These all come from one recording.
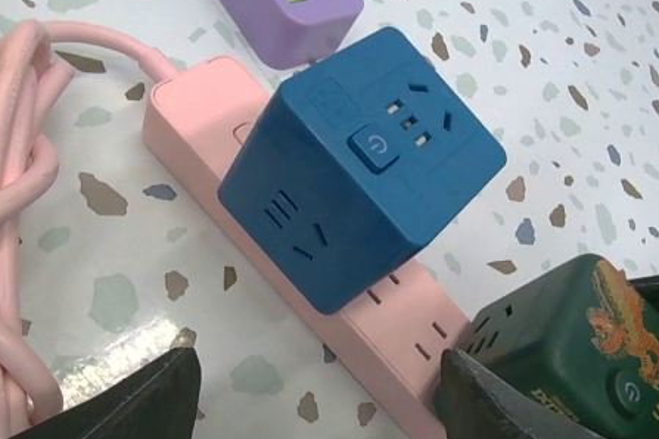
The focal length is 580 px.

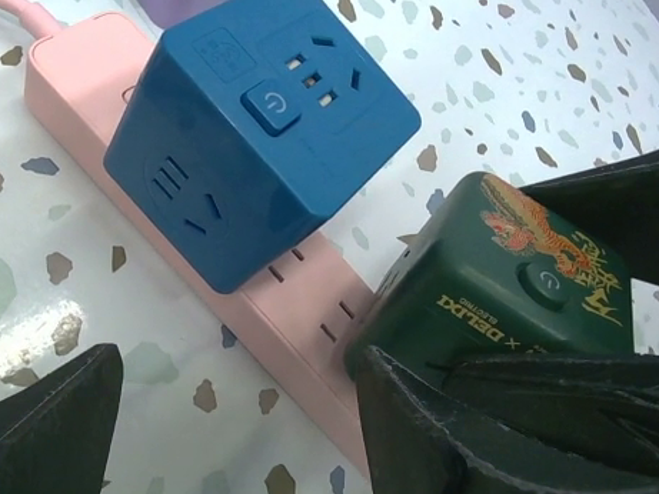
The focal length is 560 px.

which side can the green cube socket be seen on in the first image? right
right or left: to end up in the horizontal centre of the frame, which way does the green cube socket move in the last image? left
